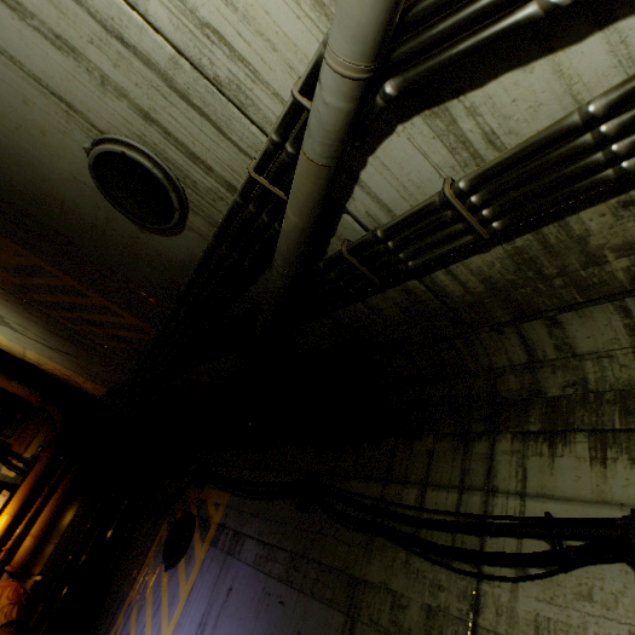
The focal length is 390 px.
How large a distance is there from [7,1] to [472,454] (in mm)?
4295

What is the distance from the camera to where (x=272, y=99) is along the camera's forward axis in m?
2.22

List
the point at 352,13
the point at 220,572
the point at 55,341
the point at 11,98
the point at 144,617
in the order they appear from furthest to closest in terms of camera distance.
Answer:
1. the point at 55,341
2. the point at 144,617
3. the point at 220,572
4. the point at 11,98
5. the point at 352,13

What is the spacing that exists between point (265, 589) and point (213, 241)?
3560 millimetres

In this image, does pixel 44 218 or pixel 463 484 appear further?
pixel 44 218

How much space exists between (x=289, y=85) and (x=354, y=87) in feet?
1.70

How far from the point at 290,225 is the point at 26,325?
7.71 metres

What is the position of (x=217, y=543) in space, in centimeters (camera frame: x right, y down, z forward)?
(-138, 309, 504)

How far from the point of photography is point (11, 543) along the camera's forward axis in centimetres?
861

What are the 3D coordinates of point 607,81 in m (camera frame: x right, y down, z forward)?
(1.19, -0.97, 1.74)

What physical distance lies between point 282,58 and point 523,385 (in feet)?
9.23

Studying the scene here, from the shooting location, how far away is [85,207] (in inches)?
142

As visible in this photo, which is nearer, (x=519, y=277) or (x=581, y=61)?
(x=581, y=61)

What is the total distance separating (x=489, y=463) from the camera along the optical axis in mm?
2982

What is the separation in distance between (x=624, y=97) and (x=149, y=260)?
12.5ft

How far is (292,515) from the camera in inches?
168

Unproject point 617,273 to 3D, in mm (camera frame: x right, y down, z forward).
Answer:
(1773, -250, 2450)

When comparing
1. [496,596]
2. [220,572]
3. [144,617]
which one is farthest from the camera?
[144,617]

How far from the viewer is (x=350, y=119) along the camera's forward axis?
6.29 ft

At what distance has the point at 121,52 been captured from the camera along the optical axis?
2.26 metres

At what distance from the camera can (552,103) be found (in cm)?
186

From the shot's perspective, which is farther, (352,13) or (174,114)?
(174,114)

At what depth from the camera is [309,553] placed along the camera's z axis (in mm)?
3745
